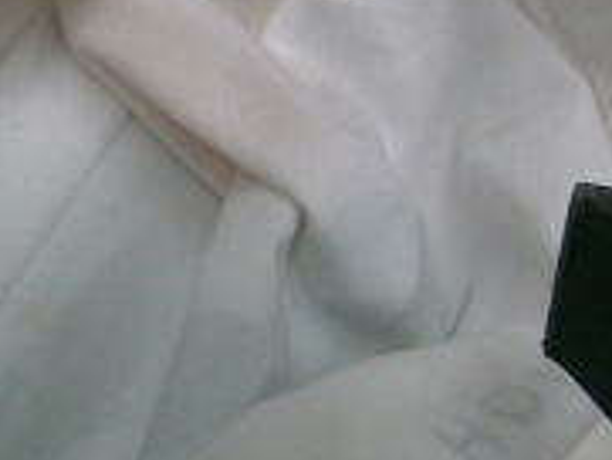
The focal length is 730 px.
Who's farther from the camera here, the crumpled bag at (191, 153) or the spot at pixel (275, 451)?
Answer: The crumpled bag at (191, 153)
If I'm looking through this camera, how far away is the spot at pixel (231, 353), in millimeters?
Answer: 134 mm
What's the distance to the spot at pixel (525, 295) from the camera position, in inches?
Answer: 6.6 in
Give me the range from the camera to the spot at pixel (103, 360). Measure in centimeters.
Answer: 15.4 cm
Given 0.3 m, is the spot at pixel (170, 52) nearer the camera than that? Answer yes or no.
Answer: Yes
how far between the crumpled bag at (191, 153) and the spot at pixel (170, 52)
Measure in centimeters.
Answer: 2.6 cm
